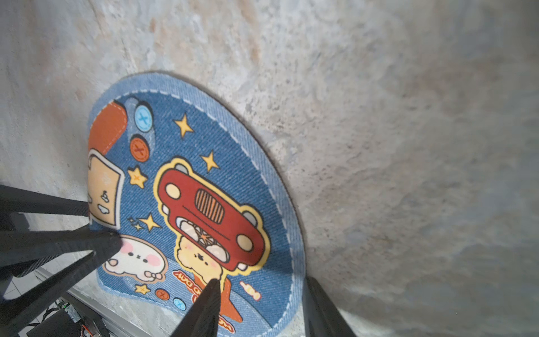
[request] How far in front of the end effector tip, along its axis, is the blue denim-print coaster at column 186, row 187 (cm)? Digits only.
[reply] 2.2
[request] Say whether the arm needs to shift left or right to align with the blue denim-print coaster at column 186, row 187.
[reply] left
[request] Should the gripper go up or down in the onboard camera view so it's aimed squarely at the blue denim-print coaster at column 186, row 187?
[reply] up
